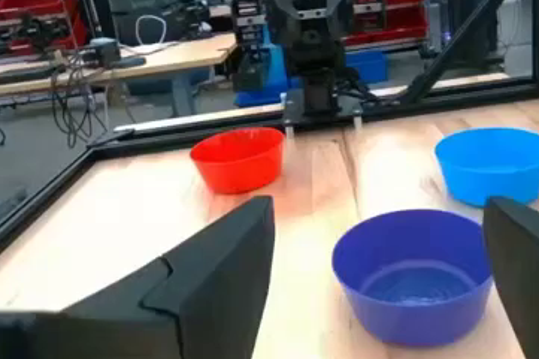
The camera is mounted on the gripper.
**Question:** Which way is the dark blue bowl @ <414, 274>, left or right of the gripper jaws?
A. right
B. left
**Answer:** A.

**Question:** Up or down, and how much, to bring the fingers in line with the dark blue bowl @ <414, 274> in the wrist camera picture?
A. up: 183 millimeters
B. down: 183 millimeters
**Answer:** B.

